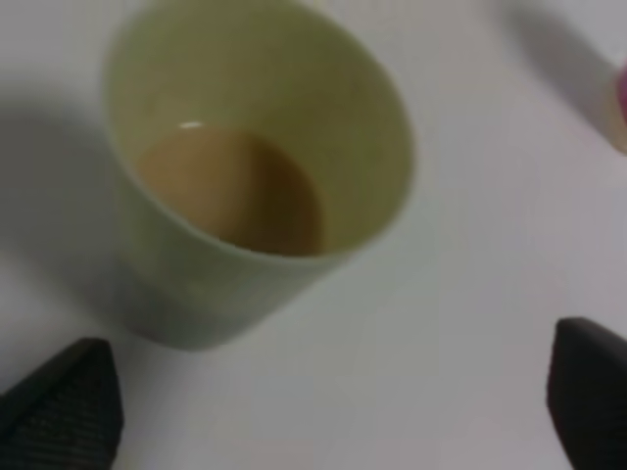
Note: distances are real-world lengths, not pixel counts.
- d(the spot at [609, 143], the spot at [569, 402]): 324 mm
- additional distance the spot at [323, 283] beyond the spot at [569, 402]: 144 mm
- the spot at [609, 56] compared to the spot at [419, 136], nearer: the spot at [419, 136]
